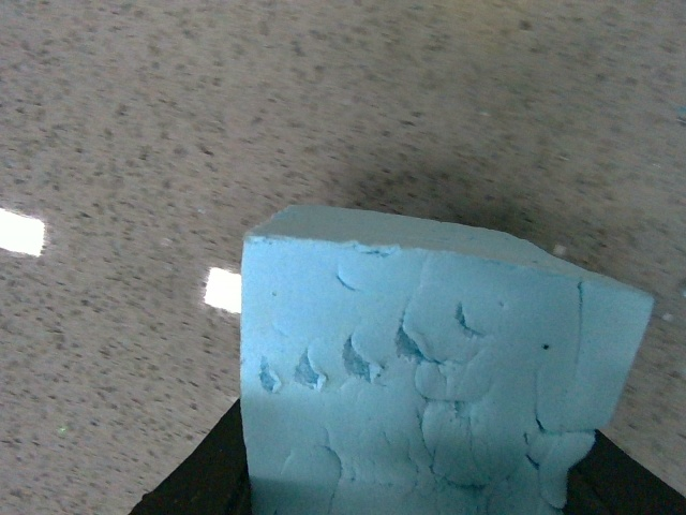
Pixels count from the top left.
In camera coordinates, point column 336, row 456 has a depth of 6 cm.
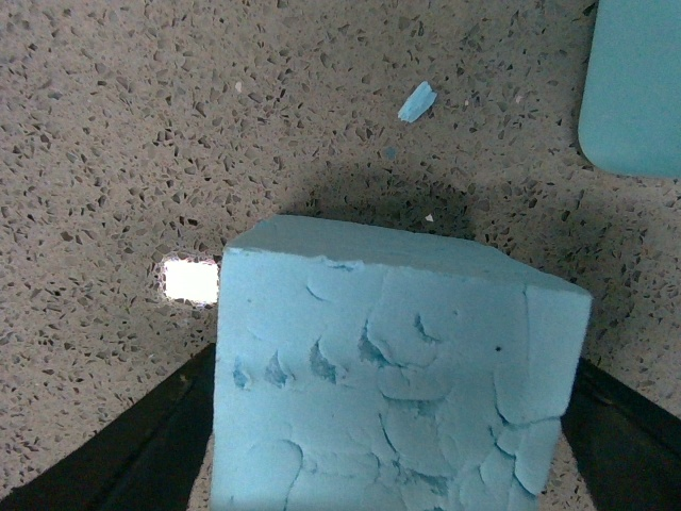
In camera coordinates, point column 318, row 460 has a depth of 7 cm.
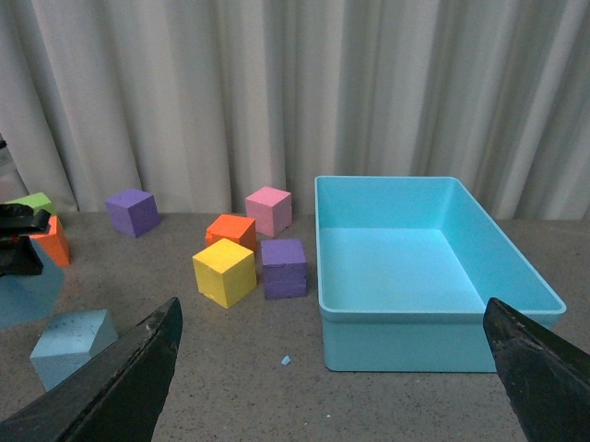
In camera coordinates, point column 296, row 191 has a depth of 75 cm.
